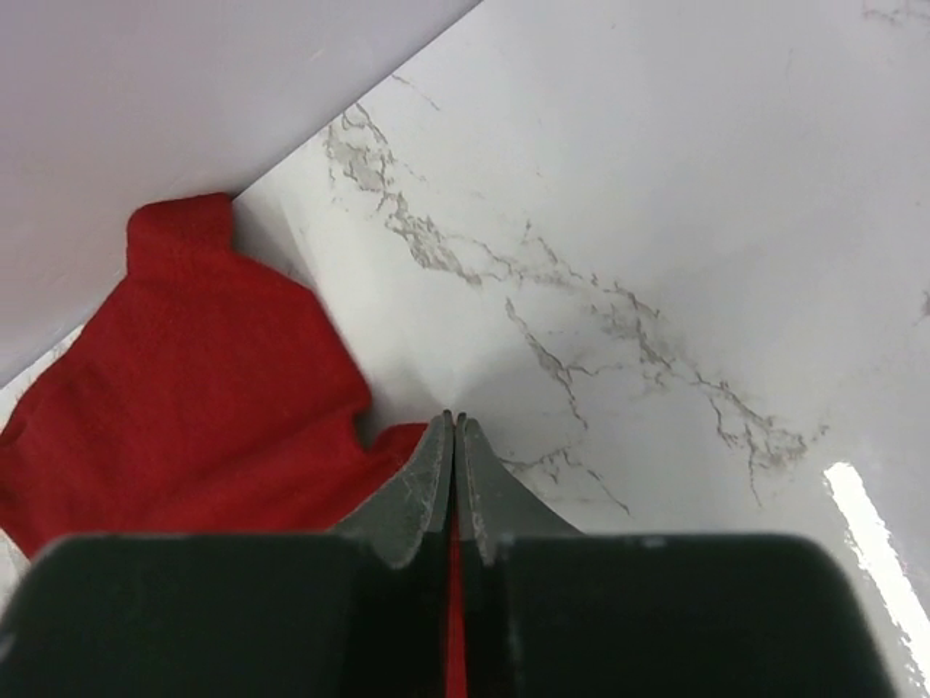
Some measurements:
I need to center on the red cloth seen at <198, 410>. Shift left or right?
left

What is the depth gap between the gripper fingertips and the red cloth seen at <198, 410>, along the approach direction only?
It's 3 cm.

